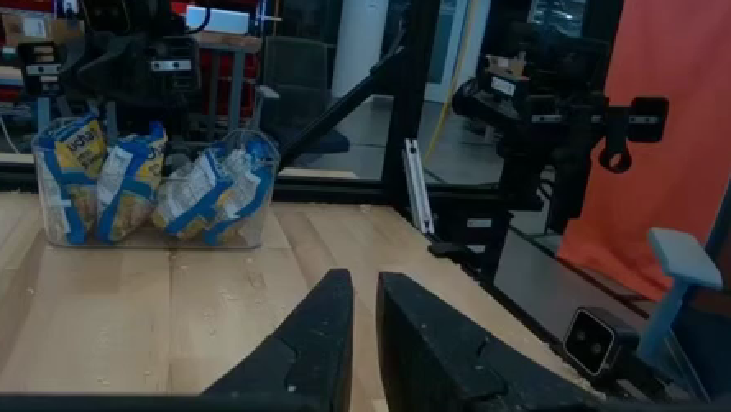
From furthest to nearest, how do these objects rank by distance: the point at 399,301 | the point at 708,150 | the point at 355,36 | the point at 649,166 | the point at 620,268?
the point at 355,36, the point at 620,268, the point at 649,166, the point at 708,150, the point at 399,301

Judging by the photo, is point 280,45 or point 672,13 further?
point 280,45

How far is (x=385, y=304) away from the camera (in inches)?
3.79

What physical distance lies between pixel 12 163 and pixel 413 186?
1.874 feet

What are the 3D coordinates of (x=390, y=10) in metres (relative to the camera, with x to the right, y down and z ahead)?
(0.209, -1.743, 4.768)

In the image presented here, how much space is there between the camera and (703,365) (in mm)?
1164

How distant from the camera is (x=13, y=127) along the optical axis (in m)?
3.386

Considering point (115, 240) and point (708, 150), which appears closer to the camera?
point (115, 240)

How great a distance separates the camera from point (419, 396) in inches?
3.06

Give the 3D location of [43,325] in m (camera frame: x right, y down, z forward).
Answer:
(-0.256, 0.095, 0.401)

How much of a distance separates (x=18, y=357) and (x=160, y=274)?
16.0 centimetres

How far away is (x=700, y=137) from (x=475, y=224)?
6.241 ft

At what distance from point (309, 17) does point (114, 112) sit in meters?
4.495

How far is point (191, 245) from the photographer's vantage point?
0.586 metres

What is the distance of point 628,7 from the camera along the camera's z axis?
8.362ft

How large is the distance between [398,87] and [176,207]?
390 mm

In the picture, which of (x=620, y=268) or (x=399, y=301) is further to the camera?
(x=620, y=268)

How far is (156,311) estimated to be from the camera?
450 millimetres

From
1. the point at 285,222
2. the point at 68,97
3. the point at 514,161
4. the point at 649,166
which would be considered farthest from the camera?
the point at 649,166

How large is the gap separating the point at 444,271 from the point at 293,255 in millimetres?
179

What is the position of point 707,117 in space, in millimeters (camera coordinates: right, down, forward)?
(1412, -368, 2308)

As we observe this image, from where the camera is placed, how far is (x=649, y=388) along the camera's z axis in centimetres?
42.0

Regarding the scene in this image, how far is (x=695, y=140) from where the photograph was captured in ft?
7.726
